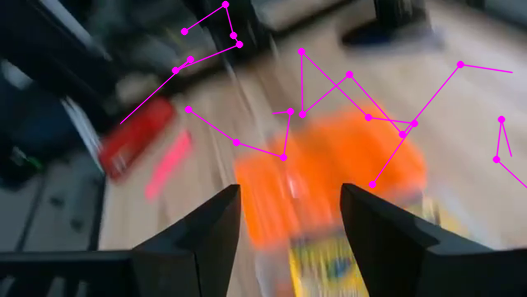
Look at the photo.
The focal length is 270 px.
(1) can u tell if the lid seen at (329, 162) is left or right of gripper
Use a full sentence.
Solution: From the hand's current position, the lid seen at (329, 162) is to the right.
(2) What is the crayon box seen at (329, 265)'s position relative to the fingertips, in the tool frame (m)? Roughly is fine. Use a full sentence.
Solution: The hand-frame displacement from the fingertips to the crayon box seen at (329, 265) is 0.06 m to the right, 0.17 m down and 0.13 m forward.
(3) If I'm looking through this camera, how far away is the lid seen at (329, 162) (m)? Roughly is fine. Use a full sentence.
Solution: The lid seen at (329, 162) lies at roughly 0.37 m from the camera.
